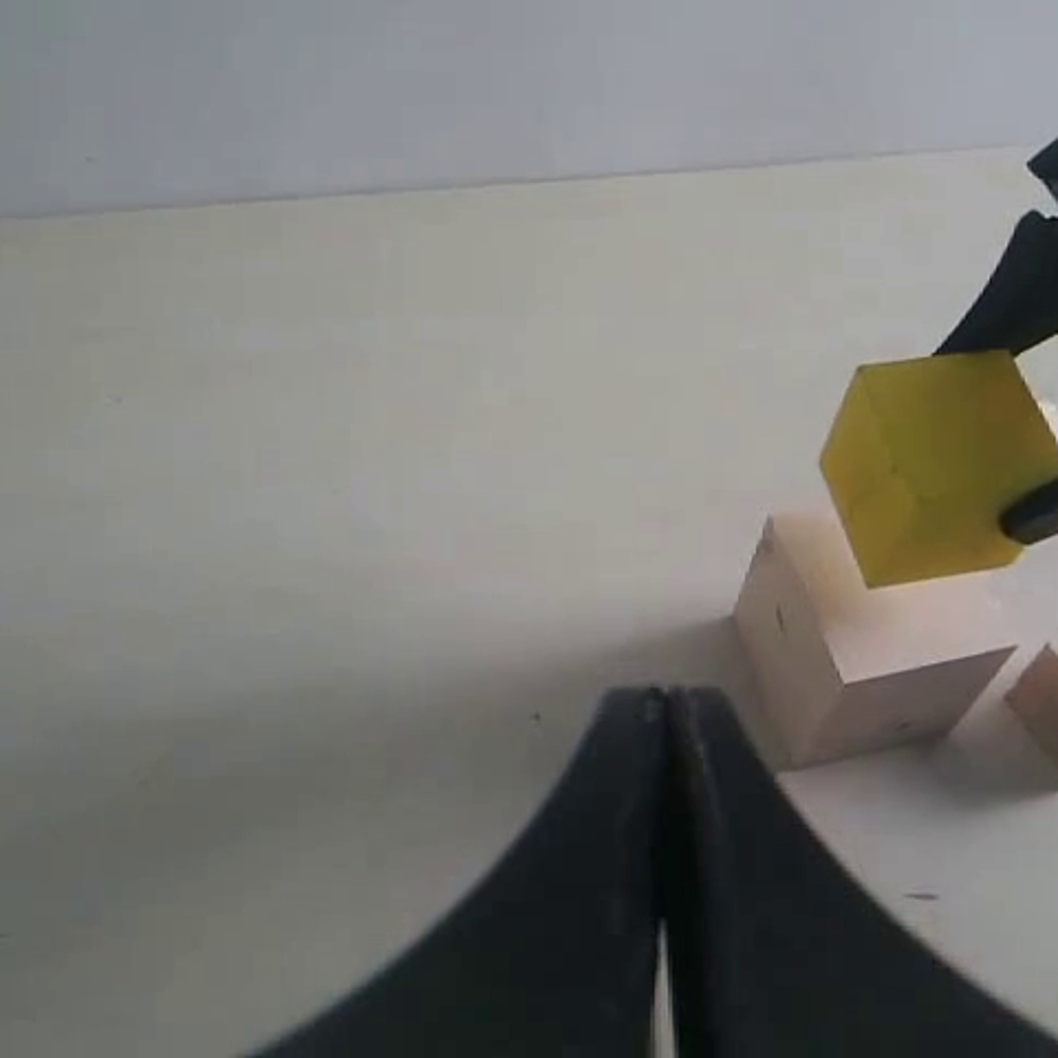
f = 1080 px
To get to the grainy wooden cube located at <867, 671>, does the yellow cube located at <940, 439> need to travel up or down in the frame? down
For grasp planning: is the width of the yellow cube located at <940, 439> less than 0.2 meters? Yes
